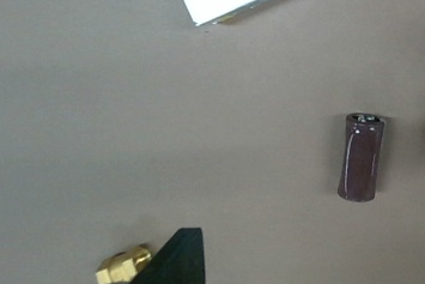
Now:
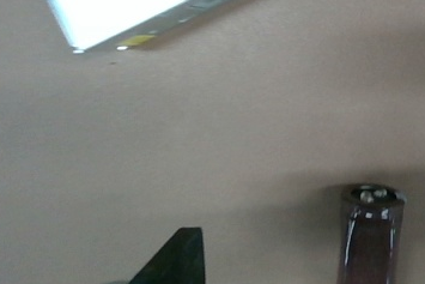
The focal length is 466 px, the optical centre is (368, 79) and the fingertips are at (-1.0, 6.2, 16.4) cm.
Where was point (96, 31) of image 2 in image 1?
[206, 15]
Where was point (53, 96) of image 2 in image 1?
[169, 51]
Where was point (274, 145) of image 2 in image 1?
[305, 86]
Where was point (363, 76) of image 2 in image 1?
[363, 46]
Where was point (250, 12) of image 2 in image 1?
[294, 3]
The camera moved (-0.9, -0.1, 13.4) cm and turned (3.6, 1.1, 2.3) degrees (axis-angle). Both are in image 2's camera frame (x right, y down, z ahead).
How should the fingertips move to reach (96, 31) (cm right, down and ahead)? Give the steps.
In image 1: (206, 15)
Lens distortion: small
Without the rotation = (206, 15) rotated by (-3.6, -1.1, -2.3) degrees = (195, 51)
Parallax in x = 195 - 96 = 99 px
Pixels from centre = 195 - 368 = -173 px
Depth = (focal length · move right - pixels from centre · move ahead) / parallax = (466 · (-0.9) - (-173) · 13.4) / 99 = (-419.4 - (-2318.2)) / 99 = 1898.8 / 99 = 19.2 cm
Right of the camera ≈ -11.4 cm
Down from the camera ≈ -2.0 cm
From the fingertips = (right, down, depth) - fingertips = (-11.4, -2.0, 19.2) - (-1.0, 6.2, 16.4) = (-10.4, -8.2, 2.8) cm
Would closing now pinch that exact spot? no
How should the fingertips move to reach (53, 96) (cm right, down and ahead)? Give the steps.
In image 1: (169, 51)
Lens distortion: small
Without the rotation = (169, 51) rotated by (-3.6, -1.1, -2.3) degrees = (158, 88)
Parallax in x = 158 - 53 = 105 px
Pixels from centre = 158 - 368 = -210 px
Depth = (focal length · move right - pixels from centre · move ahead) / parallax = (466 · (-0.9) - (-210) · 13.4) / 105 = (-419.4 - (-2814)) / 105 = 2394.6 / 105 = 22.8 cm
Right of the camera ≈ -15.6 cm
Down from the camera ≈ 0.8 cm
From the fingertips = (right, down, depth) - fingertips = (-15.6, 0.8, 22.8) - (-1.0, 6.2, 16.4) = (-14.6, -5.4, 6.4) cm
Would closing now pinch that exact spot? no
